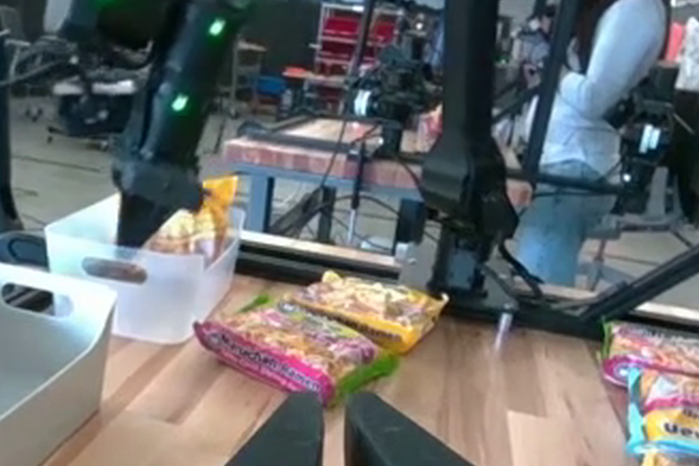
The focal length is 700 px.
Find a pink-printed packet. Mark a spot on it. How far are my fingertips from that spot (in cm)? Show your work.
Where the fingertips would meet: at (340, 426), depth: about 11.0 cm
Pink-printed packet: at (293, 349), depth: about 53.5 cm
Ahead = object depth - fingertip depth = 53.5 - 11.0 = 42.5 cm
Right of the fingertips: about 0.4 cm
Down from the fingertips: about 1.5 cm
Distance = sqrt(ahead^2 + right^2 + down^2) = sqrt(42.5^2 + 0.4^2 + 1.5^2) = 42.5 cm
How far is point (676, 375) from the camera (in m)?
0.56
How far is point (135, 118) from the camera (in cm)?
49.5
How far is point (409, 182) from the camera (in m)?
1.71
